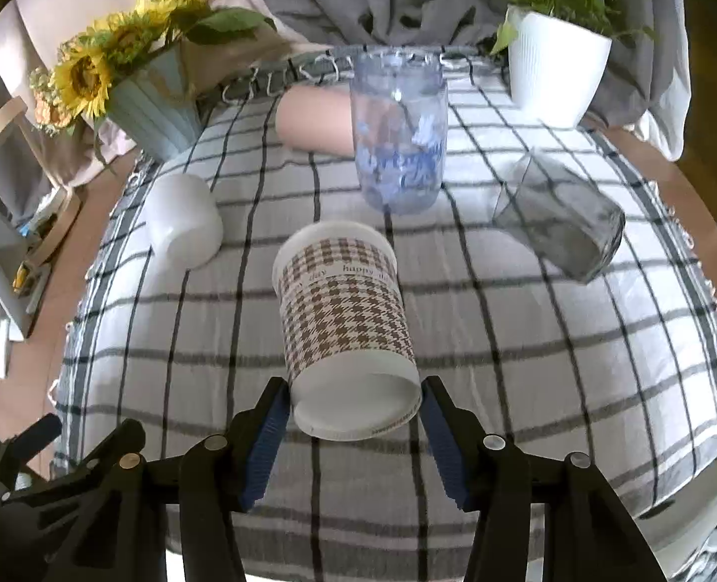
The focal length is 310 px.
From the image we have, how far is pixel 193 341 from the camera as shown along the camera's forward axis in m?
0.21

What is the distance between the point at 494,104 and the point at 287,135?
0.913 feet

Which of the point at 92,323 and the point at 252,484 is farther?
the point at 92,323

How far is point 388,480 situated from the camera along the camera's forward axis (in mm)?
148

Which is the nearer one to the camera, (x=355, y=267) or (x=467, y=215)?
(x=355, y=267)

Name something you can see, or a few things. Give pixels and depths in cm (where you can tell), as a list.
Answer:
- checked cloth (524, 361): 17.2 cm
- blue patterned tumbler (399, 131): 17.2 cm
- clear glass (559, 216)
- brown houndstooth paper cup (344, 321): 11.1 cm
- sunflower pot (150, 106): 28.1 cm
- white plant pot (554, 69)

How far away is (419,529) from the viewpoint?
130 mm

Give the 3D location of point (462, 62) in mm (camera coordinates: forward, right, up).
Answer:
(379, 171, 377)

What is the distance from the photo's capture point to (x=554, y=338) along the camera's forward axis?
17.5 centimetres

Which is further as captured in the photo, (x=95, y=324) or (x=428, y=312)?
(x=95, y=324)

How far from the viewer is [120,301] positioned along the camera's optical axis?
0.24m

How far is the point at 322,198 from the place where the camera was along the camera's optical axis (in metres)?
0.26

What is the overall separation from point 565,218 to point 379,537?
23.1cm

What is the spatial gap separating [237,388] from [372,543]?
0.13 meters

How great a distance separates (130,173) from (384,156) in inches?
18.79

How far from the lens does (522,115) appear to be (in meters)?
0.31

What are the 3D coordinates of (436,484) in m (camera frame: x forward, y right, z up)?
(0.143, 0.044, -0.108)

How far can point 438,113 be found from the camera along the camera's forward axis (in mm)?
166
